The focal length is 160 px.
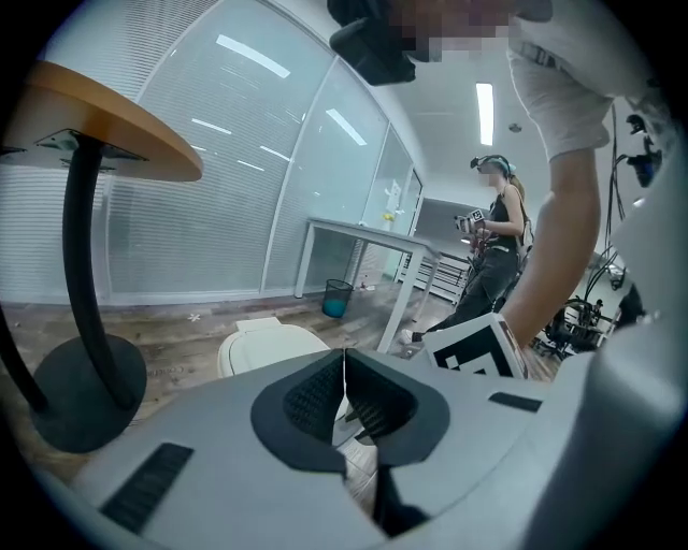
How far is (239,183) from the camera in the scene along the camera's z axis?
2.812 feet

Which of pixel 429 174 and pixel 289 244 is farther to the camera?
pixel 429 174

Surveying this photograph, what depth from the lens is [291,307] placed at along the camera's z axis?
4.211ft

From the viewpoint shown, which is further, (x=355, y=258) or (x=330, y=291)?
(x=355, y=258)

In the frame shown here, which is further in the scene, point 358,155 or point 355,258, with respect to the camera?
point 355,258

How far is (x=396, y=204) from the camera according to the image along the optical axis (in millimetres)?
2517

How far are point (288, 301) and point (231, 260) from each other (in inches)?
22.99

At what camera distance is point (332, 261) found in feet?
5.810

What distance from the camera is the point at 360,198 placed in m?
1.794

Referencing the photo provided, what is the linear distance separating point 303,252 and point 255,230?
0.475m

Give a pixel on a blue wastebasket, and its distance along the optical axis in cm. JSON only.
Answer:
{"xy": [335, 299], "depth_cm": 134.1}

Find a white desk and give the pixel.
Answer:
(366, 239)

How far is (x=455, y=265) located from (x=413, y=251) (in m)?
3.341

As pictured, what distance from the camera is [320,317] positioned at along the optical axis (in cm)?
127.3

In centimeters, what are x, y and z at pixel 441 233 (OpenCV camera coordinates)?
(268.2, -108.9, 403.9)

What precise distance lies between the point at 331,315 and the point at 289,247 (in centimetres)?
67.8

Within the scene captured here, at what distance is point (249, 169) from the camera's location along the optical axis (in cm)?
86.7

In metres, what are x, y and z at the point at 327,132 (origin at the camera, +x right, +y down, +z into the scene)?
(-0.147, -1.222, 1.147)

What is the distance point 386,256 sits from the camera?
282.1 centimetres
